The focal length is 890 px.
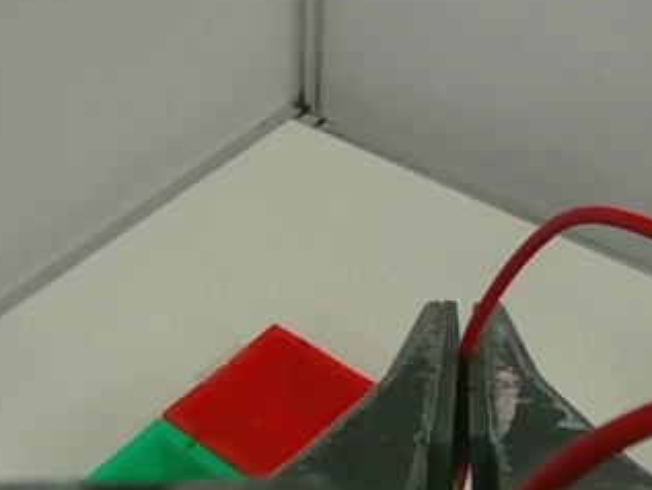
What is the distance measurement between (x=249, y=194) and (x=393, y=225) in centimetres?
16.2

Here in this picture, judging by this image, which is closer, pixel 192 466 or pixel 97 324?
pixel 192 466

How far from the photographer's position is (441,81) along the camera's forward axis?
102.7 centimetres

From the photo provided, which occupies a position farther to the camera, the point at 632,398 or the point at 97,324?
the point at 97,324

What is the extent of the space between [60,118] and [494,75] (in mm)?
450

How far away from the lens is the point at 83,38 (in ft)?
2.721

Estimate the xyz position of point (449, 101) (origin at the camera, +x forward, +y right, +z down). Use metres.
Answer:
(1.034, 0.147, -0.169)

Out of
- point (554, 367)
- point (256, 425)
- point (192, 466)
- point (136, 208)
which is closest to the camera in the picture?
point (192, 466)

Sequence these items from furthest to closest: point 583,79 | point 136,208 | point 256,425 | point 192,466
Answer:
point 136,208 → point 583,79 → point 256,425 → point 192,466

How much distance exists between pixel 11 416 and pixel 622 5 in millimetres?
662

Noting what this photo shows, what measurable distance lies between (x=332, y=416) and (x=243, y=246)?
257 mm

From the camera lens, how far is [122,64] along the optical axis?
34.77 inches

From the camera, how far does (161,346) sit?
0.824m

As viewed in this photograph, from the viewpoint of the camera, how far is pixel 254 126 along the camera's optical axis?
1.097 meters

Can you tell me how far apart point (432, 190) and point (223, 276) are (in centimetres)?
25.9

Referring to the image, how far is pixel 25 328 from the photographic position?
2.765 feet

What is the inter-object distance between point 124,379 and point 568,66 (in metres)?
0.534

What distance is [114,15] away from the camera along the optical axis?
84.8 cm

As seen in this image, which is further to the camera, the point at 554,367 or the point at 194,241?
the point at 194,241

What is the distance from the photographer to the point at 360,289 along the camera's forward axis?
0.878 m

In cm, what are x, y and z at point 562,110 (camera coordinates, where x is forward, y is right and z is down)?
(94.7, 26.1, -14.8)

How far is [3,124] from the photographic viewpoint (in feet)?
2.625

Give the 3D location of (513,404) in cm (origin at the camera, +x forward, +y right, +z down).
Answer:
(9.5, 2.0, 1.7)
